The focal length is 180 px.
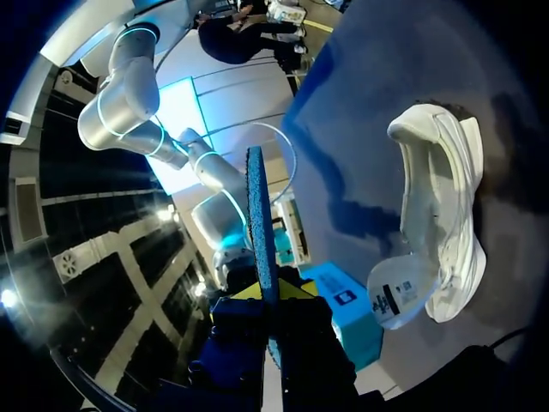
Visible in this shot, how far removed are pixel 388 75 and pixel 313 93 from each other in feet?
0.903

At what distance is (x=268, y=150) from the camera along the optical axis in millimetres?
2073

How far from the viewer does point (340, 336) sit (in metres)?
0.346

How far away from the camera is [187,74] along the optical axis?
1.606 m

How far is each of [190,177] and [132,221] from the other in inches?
138.21

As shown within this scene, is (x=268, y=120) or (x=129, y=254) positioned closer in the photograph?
(x=268, y=120)

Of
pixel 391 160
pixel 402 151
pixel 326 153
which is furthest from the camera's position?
pixel 326 153

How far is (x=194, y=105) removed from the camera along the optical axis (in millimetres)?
1228

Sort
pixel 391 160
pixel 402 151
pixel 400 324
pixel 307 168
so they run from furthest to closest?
1. pixel 307 168
2. pixel 391 160
3. pixel 402 151
4. pixel 400 324

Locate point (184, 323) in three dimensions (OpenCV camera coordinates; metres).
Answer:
(-2.693, 3.413, 4.223)

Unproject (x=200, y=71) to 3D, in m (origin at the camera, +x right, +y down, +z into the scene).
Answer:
(-0.906, -1.722, 1.634)

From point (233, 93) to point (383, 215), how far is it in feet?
7.001

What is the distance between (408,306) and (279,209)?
1851 millimetres

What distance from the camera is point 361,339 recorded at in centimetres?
35.9

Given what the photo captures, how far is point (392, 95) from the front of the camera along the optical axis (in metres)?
0.193

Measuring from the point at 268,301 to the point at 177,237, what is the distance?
20.242 ft

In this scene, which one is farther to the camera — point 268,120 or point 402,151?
point 268,120

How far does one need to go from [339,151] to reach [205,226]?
361mm

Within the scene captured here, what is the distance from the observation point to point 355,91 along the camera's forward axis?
268mm

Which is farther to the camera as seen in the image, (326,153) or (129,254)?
(129,254)

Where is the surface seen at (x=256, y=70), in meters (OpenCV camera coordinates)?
(-0.213, -1.741, 1.773)

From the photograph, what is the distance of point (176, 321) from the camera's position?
155.05 inches

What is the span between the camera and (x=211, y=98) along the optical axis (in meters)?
1.752
